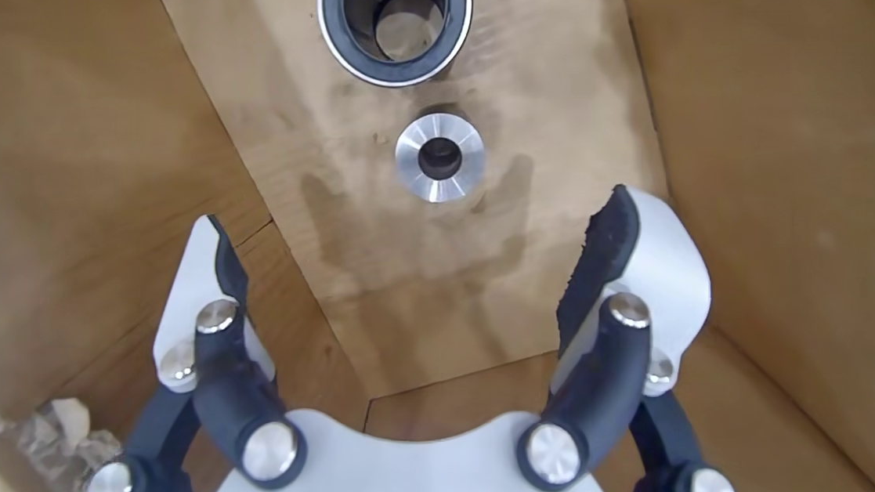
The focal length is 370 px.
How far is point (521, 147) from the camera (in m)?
0.197
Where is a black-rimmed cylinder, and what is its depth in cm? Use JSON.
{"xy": [396, 0], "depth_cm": 17.9}
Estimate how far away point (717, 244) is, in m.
0.171
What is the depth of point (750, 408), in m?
0.152
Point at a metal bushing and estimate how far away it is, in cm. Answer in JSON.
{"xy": [441, 157], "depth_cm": 15.4}
